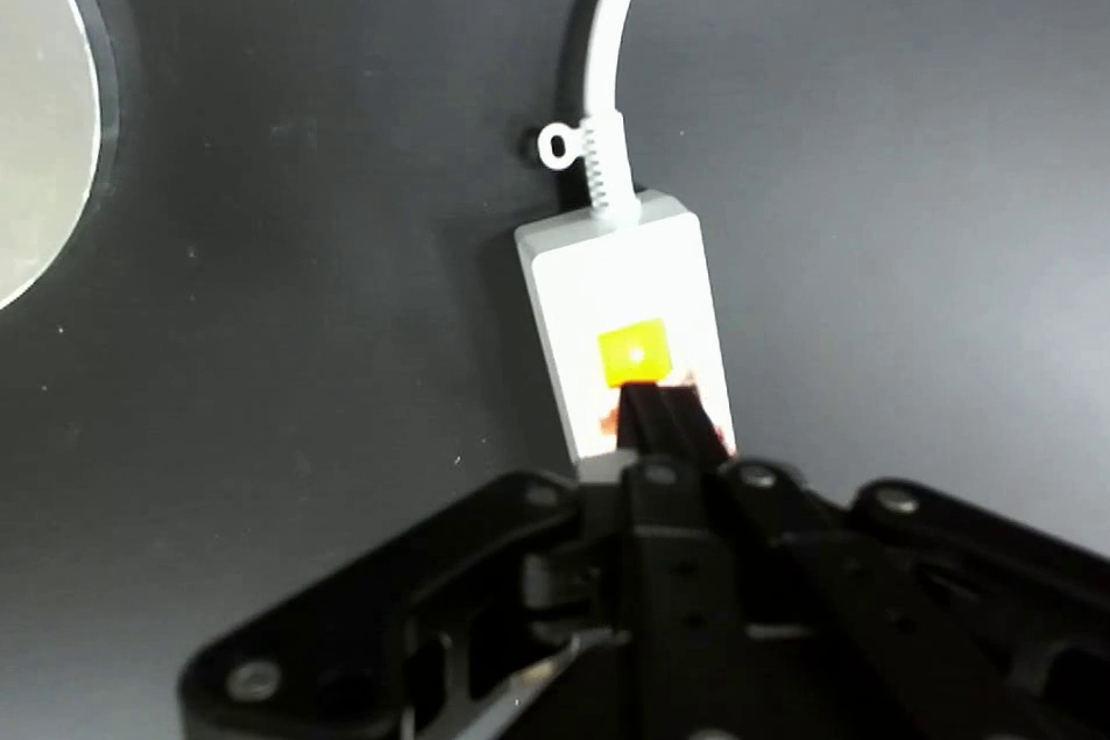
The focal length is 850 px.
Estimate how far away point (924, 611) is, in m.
0.091
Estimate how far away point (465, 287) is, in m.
0.277
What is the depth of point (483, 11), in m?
0.247
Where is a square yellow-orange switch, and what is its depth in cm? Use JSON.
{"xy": [635, 345], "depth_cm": 25.2}
